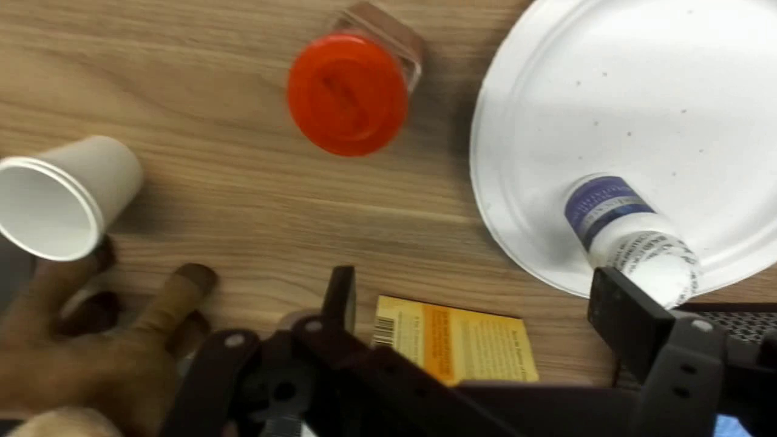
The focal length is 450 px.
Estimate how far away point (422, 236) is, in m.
0.313
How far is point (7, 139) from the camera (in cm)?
29.9
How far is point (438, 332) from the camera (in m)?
0.314
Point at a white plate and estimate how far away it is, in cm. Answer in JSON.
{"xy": [629, 90], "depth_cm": 25.2}
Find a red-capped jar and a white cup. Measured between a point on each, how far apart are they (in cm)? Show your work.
Red-capped jar: pixel (354, 74), depth ≈ 15.4 cm
White cup: pixel (68, 187), depth ≈ 23.8 cm
Difference in the image plane ≈ 16.3 cm
Depth difference = 23.8 - 15.4 = 8.4 cm
Distance = √(difference in the image plane² + depth difference²) = √(16.3² + 8.4²) = 18.3 cm
